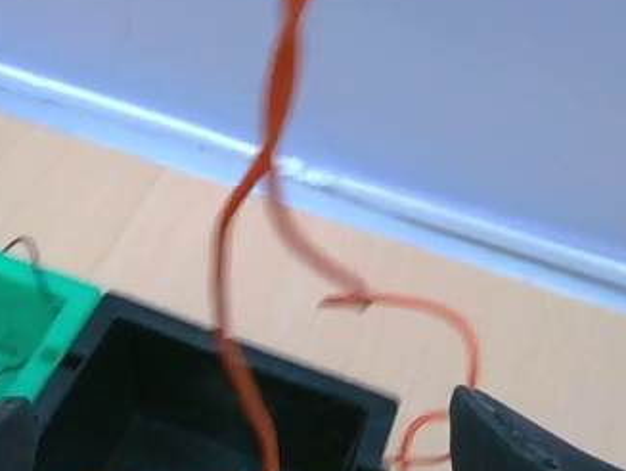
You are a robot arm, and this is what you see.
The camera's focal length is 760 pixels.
How far does the camera sit from point (31, 349)? Answer in m. Tell me briefly.
=> Measured from the camera, point (31, 349) is 0.322m away.
What's the spatial distance between point (6, 150) and point (71, 125)? Answer in m. Tell me briefly.
=> Point (71, 125) lies at a distance from point (6, 150) of about 0.044m.
What distance is point (245, 48) from the camera at? Answer in m. Tell me briefly.
=> The camera depth at point (245, 48) is 0.421m.
Tell me the distance between the camera and point (35, 167). Answer in m. Tell me briefly.
=> Measured from the camera, point (35, 167) is 0.437m away.
dist point (245, 48) to point (448, 364)? Answer in m. Tell me briefly.
=> Point (448, 364) lies at a distance from point (245, 48) of about 0.200m.
How far away from the viewer does point (448, 364) sit? Answer in m. Tell me briefly.
=> Point (448, 364) appears at a camera distance of 0.377m.
Determine whether point (182, 136) is located at a distance greater than 0.8m from the camera. Yes or no?
=> no
Length of the straight line joining point (31, 349) and point (35, 167)? Answer in m. Tell me briefly.
=> From point (31, 349) to point (35, 167) it is 0.150m.
